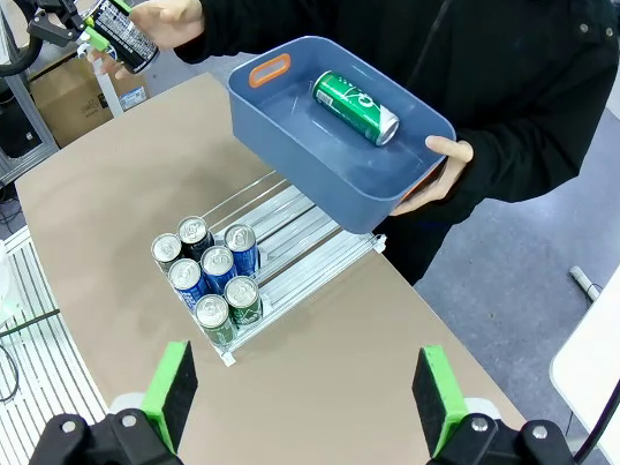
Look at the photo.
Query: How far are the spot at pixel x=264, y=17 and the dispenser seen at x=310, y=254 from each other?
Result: Best guess: 17.4 inches.
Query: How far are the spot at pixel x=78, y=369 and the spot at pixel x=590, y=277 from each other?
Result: Best guess: 88.5 inches.
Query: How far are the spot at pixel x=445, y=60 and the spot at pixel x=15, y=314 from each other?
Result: Best guess: 42.6 inches.
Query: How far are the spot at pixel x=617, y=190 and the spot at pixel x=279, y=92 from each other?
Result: Best guess: 98.1 inches.
